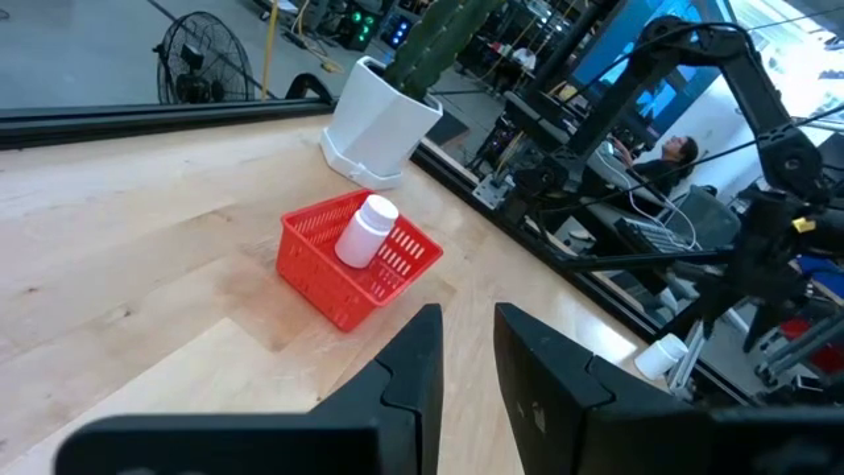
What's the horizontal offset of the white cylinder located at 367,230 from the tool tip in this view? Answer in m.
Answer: Left 0.068 m.
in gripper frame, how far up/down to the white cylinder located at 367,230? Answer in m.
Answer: Down 0.076 m.
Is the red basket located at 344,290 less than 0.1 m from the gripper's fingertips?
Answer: No.
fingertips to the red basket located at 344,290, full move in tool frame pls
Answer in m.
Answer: Left 0.078 m, then down 0.103 m, then forward 0.221 m.
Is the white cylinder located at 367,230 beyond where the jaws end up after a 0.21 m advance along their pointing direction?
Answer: Yes.
